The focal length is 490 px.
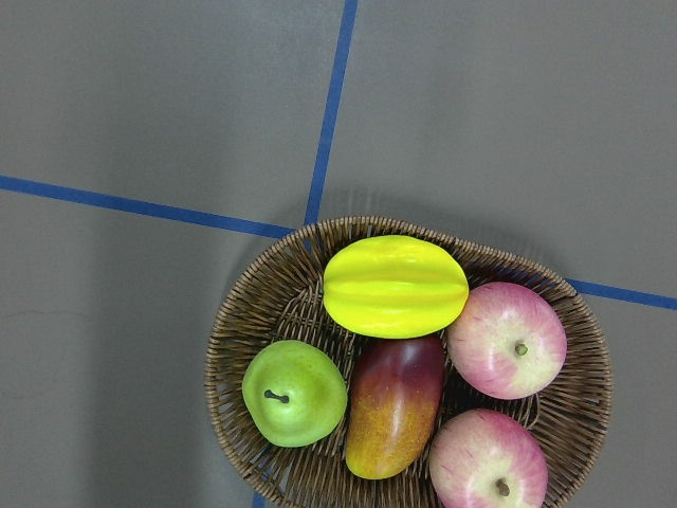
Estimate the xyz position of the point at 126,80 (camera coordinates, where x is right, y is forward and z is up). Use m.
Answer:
(-0.162, 0.372, 0.131)

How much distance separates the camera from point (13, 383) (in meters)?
0.375

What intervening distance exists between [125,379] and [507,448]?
11.37 inches

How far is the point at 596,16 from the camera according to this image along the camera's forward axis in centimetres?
40.8

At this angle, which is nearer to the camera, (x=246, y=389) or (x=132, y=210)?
(x=246, y=389)

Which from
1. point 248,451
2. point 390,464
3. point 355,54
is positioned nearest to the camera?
point 390,464

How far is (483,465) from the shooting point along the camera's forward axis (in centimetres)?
32.6

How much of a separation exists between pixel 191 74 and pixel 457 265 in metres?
0.248

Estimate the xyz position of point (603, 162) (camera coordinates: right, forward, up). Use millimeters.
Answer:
(225, 415, 76)

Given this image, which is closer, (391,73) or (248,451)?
(248,451)

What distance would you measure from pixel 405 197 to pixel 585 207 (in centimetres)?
15.6

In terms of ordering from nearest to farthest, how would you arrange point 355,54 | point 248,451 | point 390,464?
point 390,464
point 248,451
point 355,54

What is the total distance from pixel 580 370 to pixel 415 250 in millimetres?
167

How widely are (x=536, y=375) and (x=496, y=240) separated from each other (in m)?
0.119

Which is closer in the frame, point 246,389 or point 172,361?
point 246,389

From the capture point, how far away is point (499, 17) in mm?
399

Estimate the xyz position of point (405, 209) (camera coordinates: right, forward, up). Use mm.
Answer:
(55, 399, 35)

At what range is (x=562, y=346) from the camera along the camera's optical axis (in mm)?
335

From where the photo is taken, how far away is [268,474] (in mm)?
364

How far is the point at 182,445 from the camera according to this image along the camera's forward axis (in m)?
0.391

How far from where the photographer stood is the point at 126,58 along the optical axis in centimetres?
37.2

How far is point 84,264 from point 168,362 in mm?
100

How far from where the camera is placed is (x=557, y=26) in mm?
405
